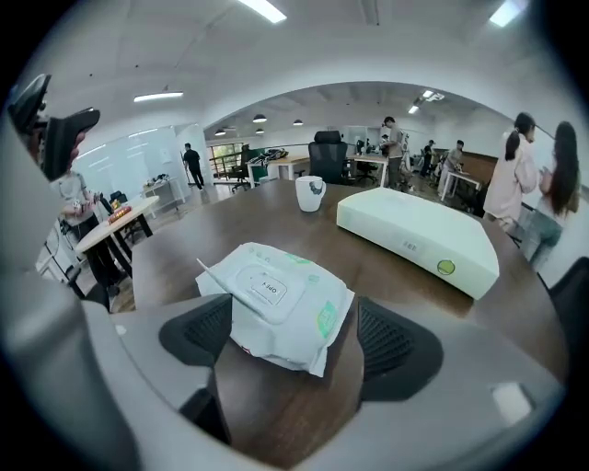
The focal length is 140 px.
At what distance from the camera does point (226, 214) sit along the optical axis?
0.452m

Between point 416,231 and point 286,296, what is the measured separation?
0.738 ft

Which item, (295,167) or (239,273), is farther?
(295,167)

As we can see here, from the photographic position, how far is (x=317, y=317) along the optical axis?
13.0cm

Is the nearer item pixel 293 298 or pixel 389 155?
pixel 293 298

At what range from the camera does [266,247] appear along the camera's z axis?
0.729ft

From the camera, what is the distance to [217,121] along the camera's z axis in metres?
3.555

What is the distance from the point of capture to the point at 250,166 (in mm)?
2480

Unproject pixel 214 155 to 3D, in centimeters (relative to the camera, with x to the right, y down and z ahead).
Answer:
(-301.9, -285.3, 448.6)

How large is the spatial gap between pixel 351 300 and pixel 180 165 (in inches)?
227.82

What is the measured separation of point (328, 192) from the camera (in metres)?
0.569

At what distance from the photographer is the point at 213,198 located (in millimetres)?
3434

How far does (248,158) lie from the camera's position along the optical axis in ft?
10.815

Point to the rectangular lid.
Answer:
(266, 289)

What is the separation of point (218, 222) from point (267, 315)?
0.367 meters

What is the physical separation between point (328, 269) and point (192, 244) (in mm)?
337

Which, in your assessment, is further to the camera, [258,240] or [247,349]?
[258,240]

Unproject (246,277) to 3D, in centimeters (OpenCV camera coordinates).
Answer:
(-6.5, 6.3, 17.7)
